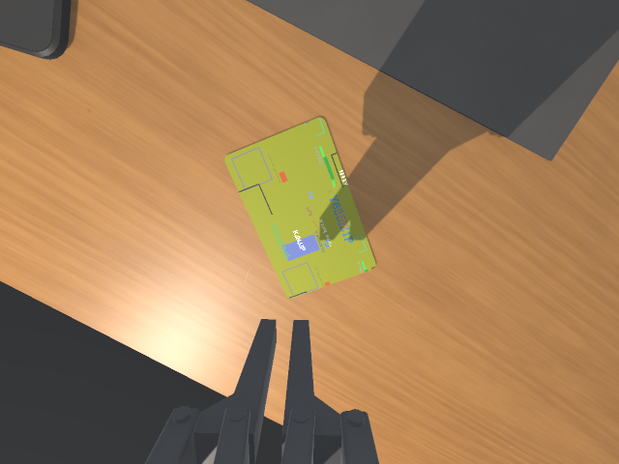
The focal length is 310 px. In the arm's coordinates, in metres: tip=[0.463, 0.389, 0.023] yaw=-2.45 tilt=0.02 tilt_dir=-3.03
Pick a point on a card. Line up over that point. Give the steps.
Card: pixel (302, 208)
Going straight down, the gripper lands at: (289, 288)
Gap right in the image ≈ 0.006 m
Gap up in the image ≈ 0.047 m
Image right, in the arm's axes = (cos(yaw), sin(yaw)) = (cos(-2.45), sin(-2.45)) = (-0.770, -0.638)
Image up, in the arm's axes = (-sin(yaw), cos(yaw)) = (0.638, -0.770)
Move = gap right · image right + gap up · image up = 0.006 · (-0.770, -0.638) + 0.047 · (0.638, -0.770) = (0.025, -0.040) m
Target = tip + move = (0.463, 0.389) + (0.025, -0.040) = (0.488, 0.349) m
Distance to move = √(0.025² + (-0.040)²) = 0.047 m
Lined up before moving (within 0.02 m)? 0.047 ≥ 0.02, so no
